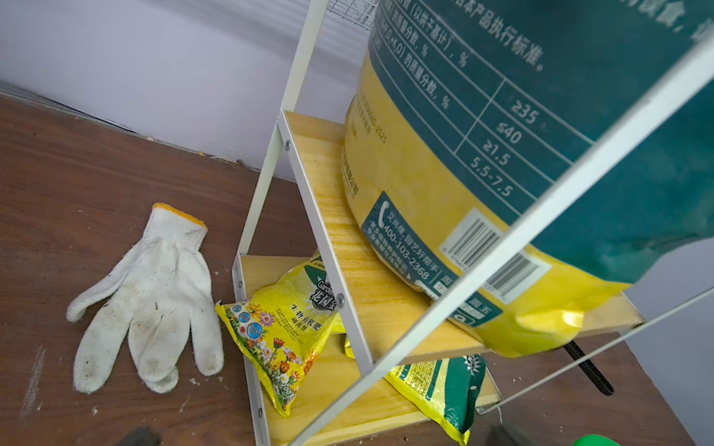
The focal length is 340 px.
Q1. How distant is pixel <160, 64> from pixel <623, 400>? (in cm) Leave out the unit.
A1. 85.8

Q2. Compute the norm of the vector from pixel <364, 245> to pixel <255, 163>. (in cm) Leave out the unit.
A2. 41.7

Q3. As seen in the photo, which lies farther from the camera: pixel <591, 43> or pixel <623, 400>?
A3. pixel <623, 400>

